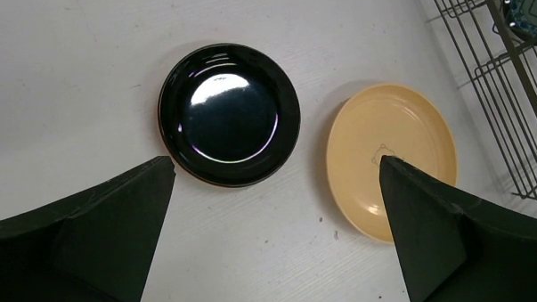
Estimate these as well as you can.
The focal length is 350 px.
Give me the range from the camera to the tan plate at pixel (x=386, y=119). 45.1 centimetres.
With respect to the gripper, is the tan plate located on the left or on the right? Right.
